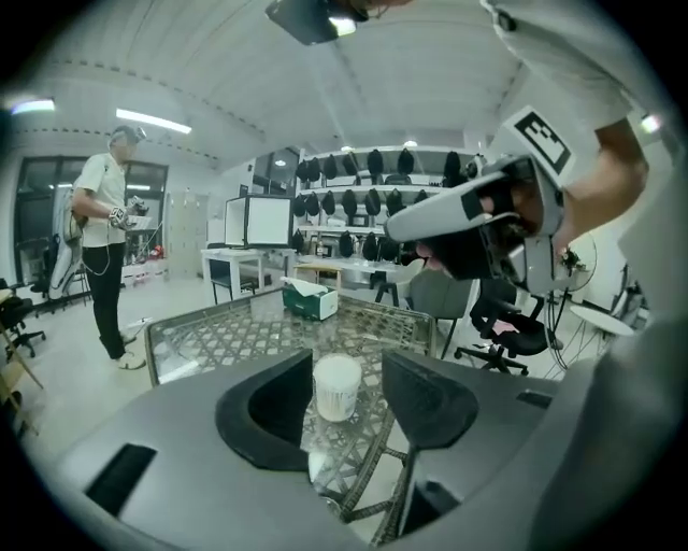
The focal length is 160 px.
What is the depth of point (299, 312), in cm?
48.3
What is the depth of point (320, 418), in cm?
18.6
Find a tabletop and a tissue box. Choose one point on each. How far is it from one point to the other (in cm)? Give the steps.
Tabletop: pixel (215, 335), depth ≈ 32.3 cm
Tissue box: pixel (310, 298), depth ≈ 44.6 cm
Offset across the image ≈ 23.7 cm
Depth offset = 44.6 - 32.3 = 12.3 cm
Total distance = √(offset across the image² + depth offset²) = √(23.7² + 12.3²) = 26.7 cm
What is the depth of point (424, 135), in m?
2.04
